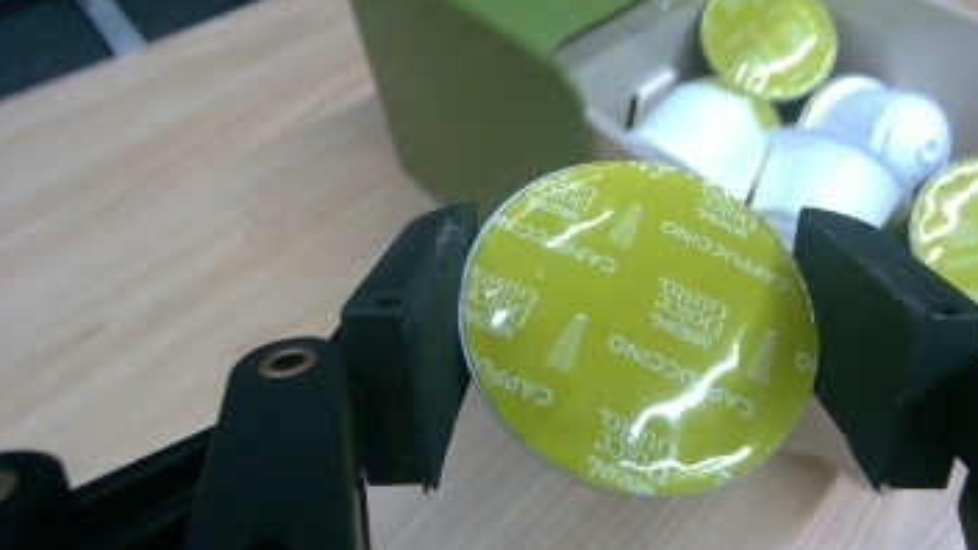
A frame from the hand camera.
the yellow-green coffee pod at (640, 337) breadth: 2.0 inches
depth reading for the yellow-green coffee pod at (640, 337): 3.2 inches
